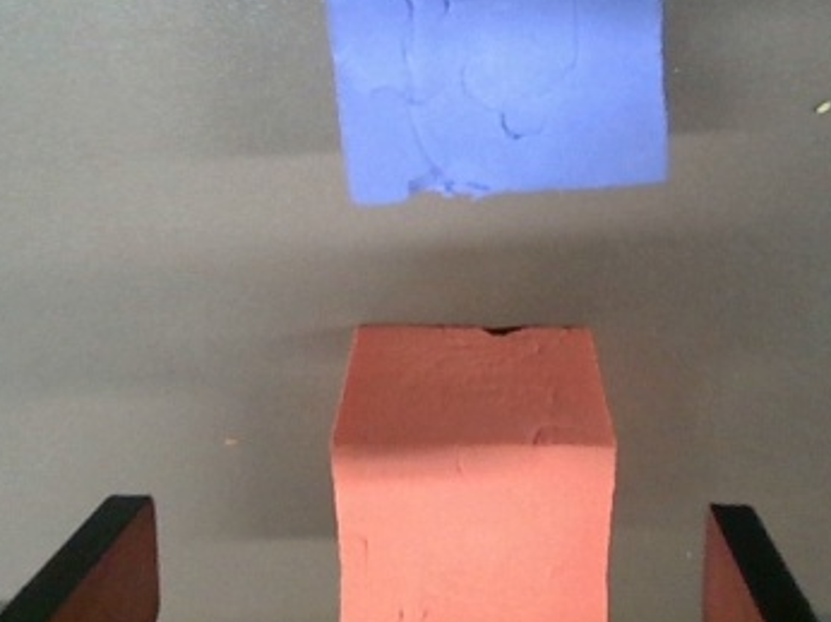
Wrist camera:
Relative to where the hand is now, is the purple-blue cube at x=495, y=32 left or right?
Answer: right
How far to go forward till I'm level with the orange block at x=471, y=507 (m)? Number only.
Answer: 0.036
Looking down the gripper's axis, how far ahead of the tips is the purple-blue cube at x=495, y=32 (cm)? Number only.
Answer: 1.4
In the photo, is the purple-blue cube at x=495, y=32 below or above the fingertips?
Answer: above
